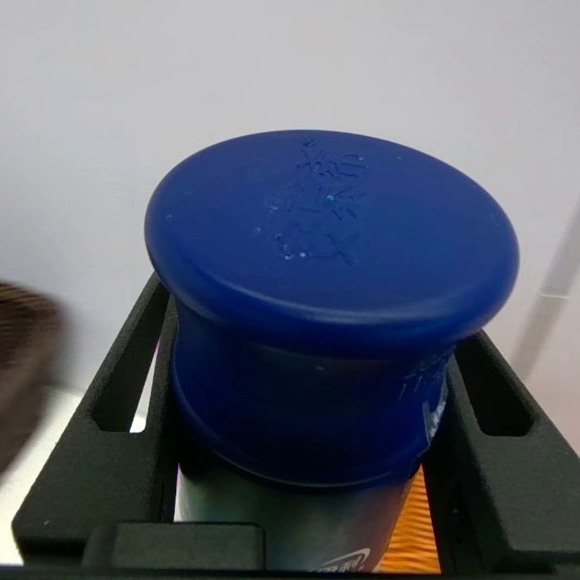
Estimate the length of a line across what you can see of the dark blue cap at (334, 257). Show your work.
Physical span: about 5.4 cm
Endpoints: (307, 130), (380, 473)
Span in the image = sqrt((380 - 307)^2 + (473 - 130)^2) = 351 px
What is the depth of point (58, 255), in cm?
38.0
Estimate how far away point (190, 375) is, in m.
0.075
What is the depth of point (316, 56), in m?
0.234
